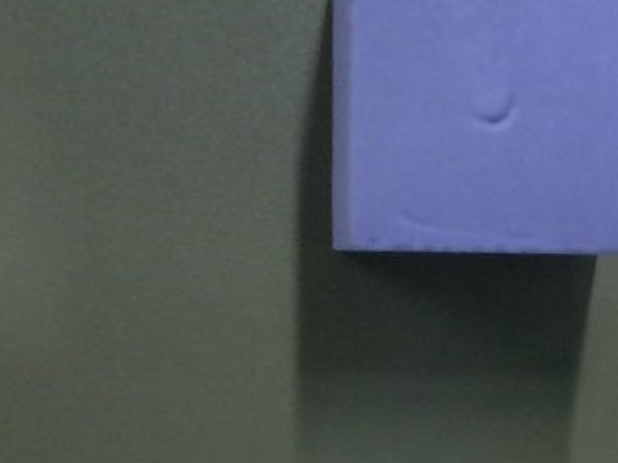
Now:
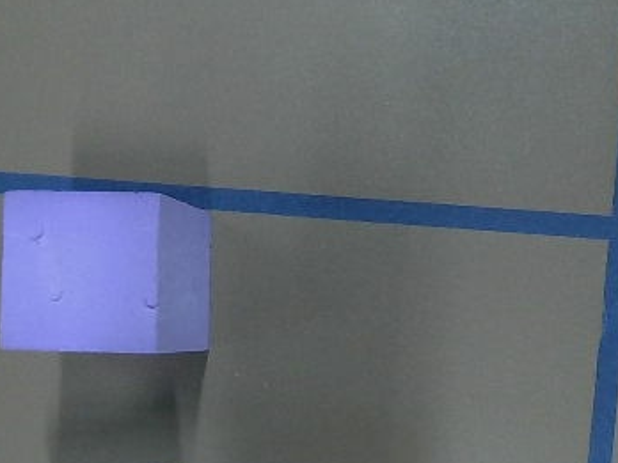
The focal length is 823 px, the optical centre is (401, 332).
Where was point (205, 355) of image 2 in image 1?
[592, 266]
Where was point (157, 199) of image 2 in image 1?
out of view
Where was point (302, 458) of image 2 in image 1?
out of view
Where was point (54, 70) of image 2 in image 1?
out of view
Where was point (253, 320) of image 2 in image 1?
out of view
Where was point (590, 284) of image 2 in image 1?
out of view
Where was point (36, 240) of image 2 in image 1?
out of view
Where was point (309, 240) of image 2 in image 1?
out of view
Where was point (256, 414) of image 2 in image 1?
out of view
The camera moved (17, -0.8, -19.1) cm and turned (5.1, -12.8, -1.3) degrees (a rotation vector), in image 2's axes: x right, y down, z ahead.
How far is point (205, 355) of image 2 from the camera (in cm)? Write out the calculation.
In image 1: (592, 266)
Lens distortion: small
With the camera's turn undone = (592, 266) rotated by (-5.1, 12.8, 1.3) degrees = (800, 344)
Disparity in x = 800 - 205 = 595 px
Pixels from centre = 800 - 401 = 399 px
Depth = (focal length * move right - pixels from centre * move ahead) / disparity = (823 * 17 - 399 * (-19.1)) / 595 = (13991 - (-7620.9)) / 595 = 21611.9 / 595 = 36.3 cm
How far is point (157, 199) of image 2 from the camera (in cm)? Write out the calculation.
In image 1: out of view, so can't triangulate
Depth: about 30.4 cm
